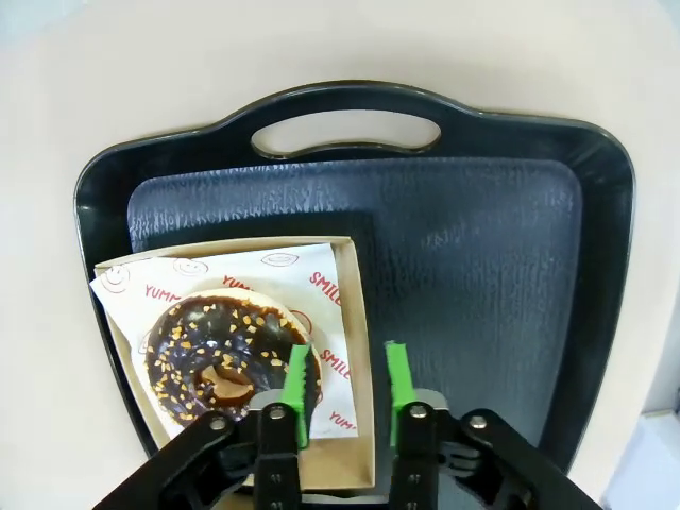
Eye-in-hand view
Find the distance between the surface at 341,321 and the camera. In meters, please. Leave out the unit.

0.168

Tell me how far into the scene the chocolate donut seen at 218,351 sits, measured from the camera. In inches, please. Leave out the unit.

5.9

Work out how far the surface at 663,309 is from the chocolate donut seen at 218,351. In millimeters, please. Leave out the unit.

273

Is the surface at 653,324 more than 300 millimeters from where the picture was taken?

No.

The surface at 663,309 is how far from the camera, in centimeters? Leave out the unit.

19.7

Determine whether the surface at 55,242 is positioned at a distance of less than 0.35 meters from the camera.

Yes.

